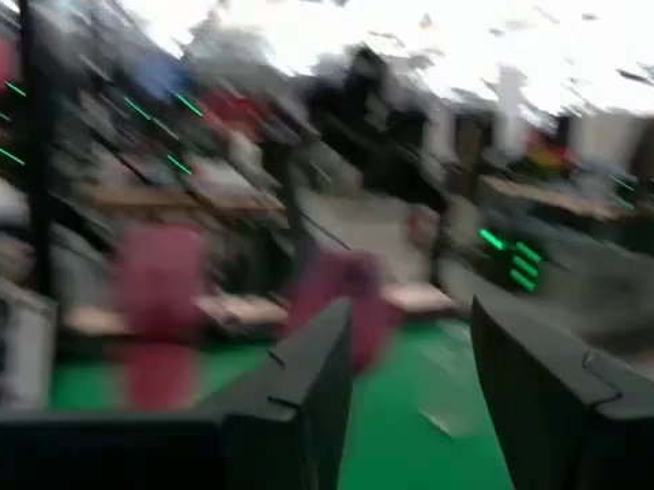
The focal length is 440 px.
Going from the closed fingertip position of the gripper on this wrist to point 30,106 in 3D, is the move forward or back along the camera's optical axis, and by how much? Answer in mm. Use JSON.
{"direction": "forward", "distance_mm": 449}

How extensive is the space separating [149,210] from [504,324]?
73.95 inches

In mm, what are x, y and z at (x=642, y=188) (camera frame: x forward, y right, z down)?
(3452, 2609, -468)

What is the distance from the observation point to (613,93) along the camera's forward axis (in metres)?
3.632

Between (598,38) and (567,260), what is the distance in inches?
77.42

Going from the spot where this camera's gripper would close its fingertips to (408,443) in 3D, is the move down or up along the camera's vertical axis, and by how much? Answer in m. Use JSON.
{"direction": "down", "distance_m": 0.223}

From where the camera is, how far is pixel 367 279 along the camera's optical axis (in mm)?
147

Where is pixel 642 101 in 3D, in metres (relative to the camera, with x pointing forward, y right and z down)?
(3.555, 2.692, -1.228)

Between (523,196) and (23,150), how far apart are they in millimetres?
3720

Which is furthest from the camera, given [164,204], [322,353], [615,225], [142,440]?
[615,225]

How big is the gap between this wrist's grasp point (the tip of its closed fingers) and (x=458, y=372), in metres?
0.464

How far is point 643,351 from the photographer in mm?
2626

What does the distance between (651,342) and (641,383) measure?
3481 millimetres

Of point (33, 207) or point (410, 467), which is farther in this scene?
point (33, 207)

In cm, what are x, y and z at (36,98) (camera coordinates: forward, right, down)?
(55.7, -34.8, -17.6)

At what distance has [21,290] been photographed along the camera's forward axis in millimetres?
607

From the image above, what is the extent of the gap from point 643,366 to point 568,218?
1383 millimetres

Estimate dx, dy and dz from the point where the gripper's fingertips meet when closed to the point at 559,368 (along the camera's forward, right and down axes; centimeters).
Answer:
(-4.2, 1.7, 0.1)

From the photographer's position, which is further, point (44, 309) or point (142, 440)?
point (44, 309)

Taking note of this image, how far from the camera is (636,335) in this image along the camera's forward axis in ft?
9.313

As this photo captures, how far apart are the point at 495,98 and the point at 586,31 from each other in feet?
2.990

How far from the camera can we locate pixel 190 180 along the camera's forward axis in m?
2.065

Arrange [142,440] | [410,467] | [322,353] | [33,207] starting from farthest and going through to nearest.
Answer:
[33,207] → [410,467] → [322,353] → [142,440]

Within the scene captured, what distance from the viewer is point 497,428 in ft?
0.289

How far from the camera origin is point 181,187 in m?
1.993

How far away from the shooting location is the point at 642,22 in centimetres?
347.0

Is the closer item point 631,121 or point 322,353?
point 322,353
